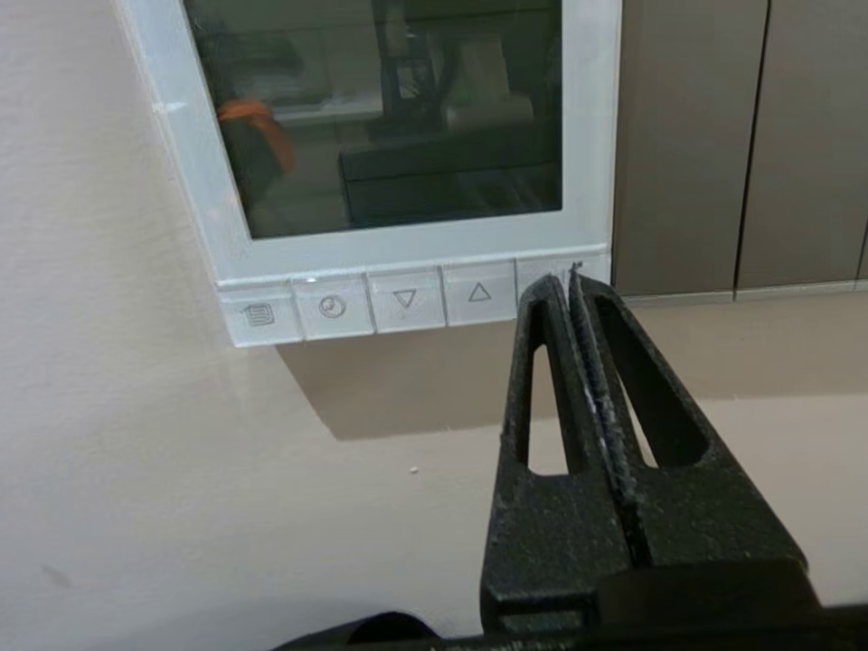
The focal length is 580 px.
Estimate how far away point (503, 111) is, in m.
0.106
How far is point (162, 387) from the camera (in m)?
0.151
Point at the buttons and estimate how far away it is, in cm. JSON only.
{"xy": [412, 301], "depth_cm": 12.4}
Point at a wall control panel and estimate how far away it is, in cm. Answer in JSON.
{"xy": [221, 198], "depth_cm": 11.0}
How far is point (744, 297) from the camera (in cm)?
13.0
